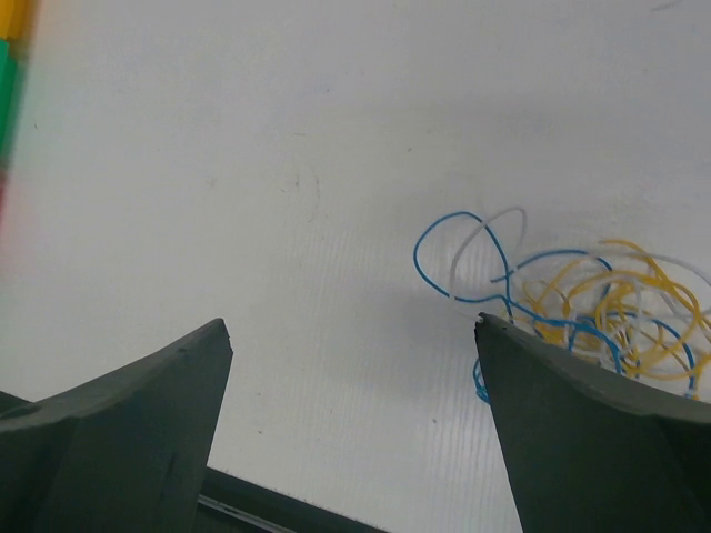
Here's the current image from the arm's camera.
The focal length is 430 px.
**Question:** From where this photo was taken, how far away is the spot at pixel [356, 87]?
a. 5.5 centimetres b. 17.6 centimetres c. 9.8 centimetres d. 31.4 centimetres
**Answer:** d

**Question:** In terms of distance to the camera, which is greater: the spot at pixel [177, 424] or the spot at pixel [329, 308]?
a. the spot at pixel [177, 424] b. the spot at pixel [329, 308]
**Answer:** b

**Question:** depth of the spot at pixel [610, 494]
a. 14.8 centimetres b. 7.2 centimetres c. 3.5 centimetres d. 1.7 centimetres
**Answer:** b

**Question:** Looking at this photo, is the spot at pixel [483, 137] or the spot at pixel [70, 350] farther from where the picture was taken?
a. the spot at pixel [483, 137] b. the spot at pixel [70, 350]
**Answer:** b

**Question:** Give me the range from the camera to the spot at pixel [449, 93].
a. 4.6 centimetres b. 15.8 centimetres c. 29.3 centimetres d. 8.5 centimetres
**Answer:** c

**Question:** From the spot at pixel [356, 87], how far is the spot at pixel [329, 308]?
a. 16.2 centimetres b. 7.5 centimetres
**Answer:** a

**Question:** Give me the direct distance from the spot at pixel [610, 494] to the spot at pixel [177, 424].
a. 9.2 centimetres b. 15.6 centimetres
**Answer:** a

